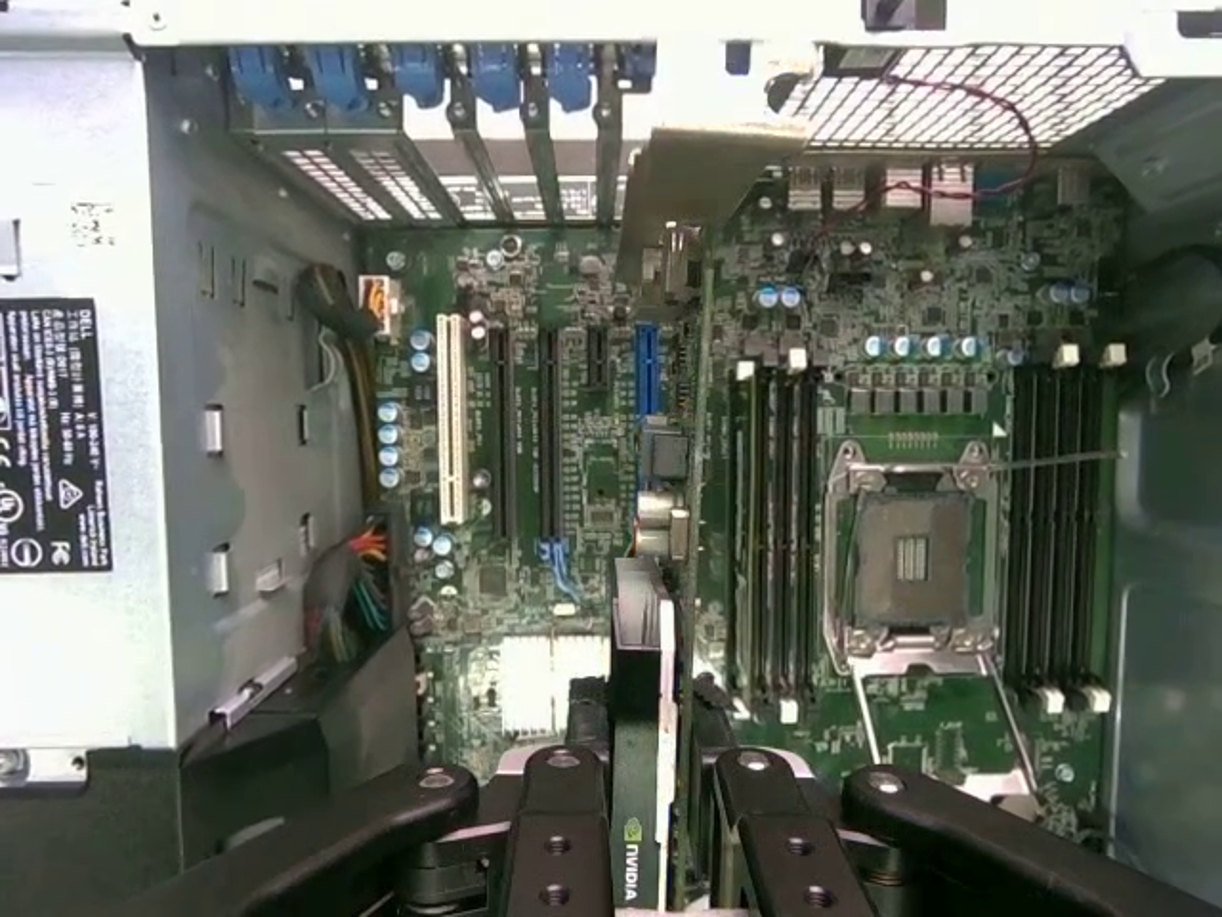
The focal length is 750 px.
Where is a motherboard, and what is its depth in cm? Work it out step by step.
Position in the image: (875, 392)
Endpoints: (382, 496), (1108, 503)
Apparent size = √((1108 − 382)² + (503 − 496)²) = 726 px
Real size ≈ 31.4 cm
Depth = focal length × real size / apparent size = 750 × 31.4 / 726 = 32.4 cm
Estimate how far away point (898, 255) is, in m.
0.318
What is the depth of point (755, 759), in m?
0.108
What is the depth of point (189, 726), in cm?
18.7
